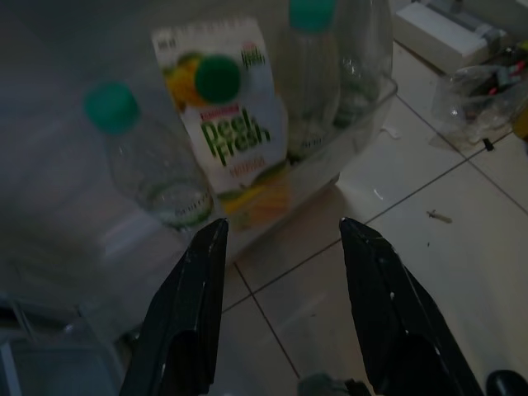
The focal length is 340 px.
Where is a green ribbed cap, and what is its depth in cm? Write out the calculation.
Location: (110, 105)
Edges: (92, 122), (132, 95)
Size in the image = √((132 − 92)² + (122 − 95)²) = 48 px
Actual size ≈ 2.5 cm
Depth = focal length × actual size ÷ size in the image = 340 × 2.5 ÷ 48 = 17.7 cm
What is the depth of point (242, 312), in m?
0.631
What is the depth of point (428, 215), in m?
0.692
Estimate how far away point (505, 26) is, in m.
0.844
